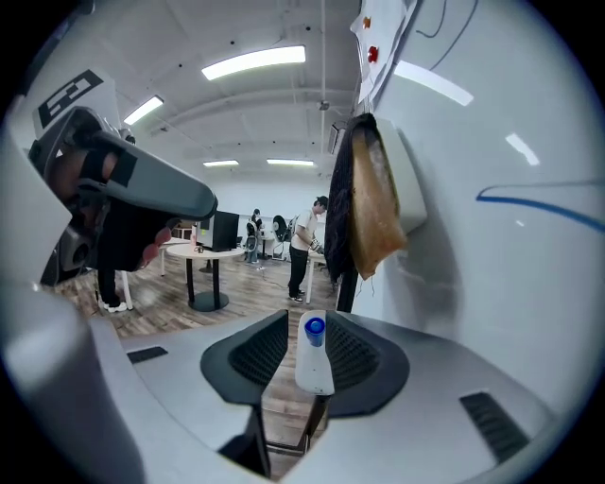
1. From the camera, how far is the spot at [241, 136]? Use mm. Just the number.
3013
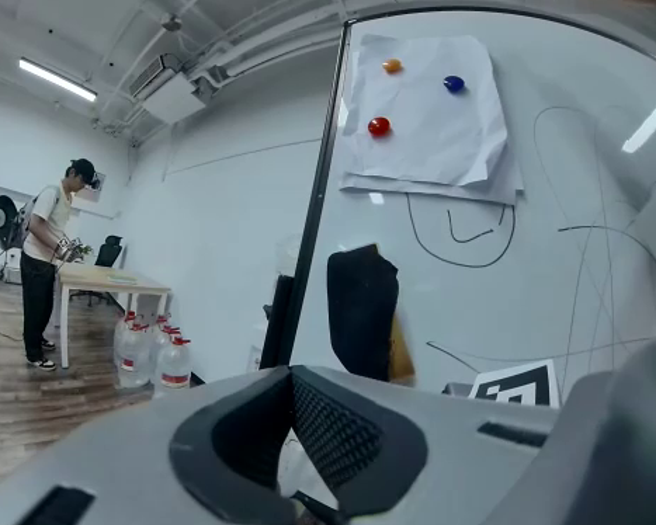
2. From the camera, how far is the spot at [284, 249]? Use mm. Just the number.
1314
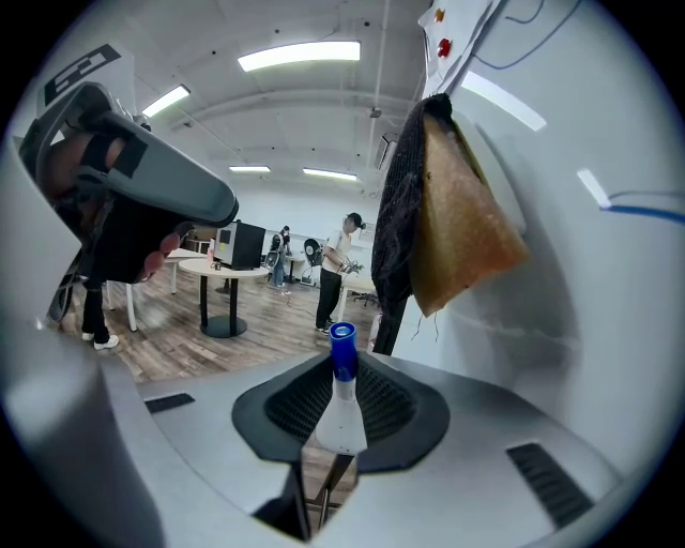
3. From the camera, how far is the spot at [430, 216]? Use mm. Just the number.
43
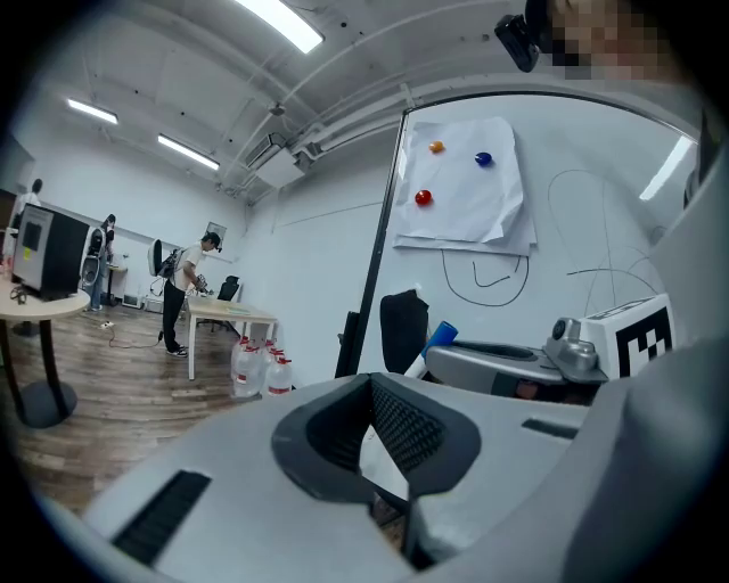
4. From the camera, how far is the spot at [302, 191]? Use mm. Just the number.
2376
